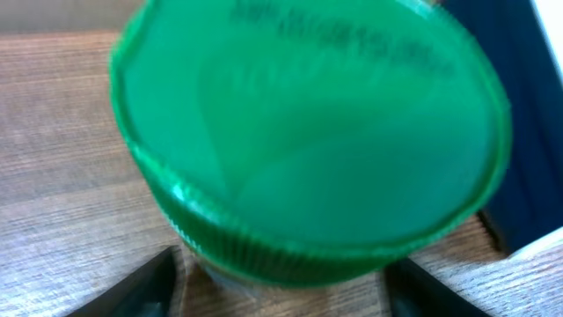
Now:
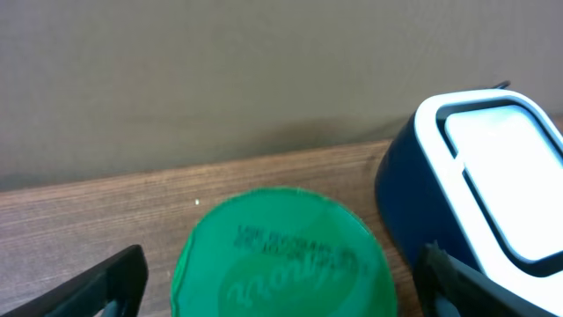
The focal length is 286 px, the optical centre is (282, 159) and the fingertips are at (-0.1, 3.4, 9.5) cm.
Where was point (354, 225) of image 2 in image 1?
[423, 13]
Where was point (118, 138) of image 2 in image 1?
out of view
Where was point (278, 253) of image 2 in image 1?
[304, 35]
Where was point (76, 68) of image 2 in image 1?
out of view
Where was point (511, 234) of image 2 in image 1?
out of view
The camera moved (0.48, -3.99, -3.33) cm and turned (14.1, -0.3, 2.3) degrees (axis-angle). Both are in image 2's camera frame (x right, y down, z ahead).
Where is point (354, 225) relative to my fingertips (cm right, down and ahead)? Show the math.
Match in image 1: (423, 13)
Lens distortion: small
Without the rotation = (423, 13) rotated by (-14.1, 0.3, -2.3) degrees = (408, 88)
Disparity in y = 88 - 225 = -137 px
Pixels from centre = 88 - 159 = -71 px
Depth = (focal length · move down - pixels from centre · move ahead) / disparity = (286 · (-3.99) - (-71) · (-3.33)) / (-137) = (-1141.14 - 236.43) / (-137) = -1377.57 / (-137) = 10.1 cm
Right of the camera = (x - centre x) · depth / focal length = (354 - 282) · 10.1 / 286 = 2.5 cm
Down from the camera = (y - centre y) · depth / focal length = (225 - 159) · 10.1 / 286 = 2.3 cm
Offset = (right, down, depth) - fingertips = (2.5, 2.3, 10.1) - (-0.1, 3.4, 9.5) = (2.6, -1.1, 0.6) cm
Between the fingers? maybe
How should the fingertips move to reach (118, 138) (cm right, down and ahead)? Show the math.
Match in image 1: out of view, so can't triangulate
Depth by eye ≈ 18.9 cm
Right of the camera = (x - centre x) · depth / focal length = (118 - 282) · 18.9 / 286 = -10.8 cm
Down from the camera = (y - centre y) · depth / focal length = (138 - 159) · 18.9 / 286 = -1.4 cm
Offset = (right, down, depth) - fingertips = (-10.8, -1.4, 18.9) - (-0.1, 3.4, 9.5) = (-10.7, -4.8, 9.4) cm
Between the fingers? no
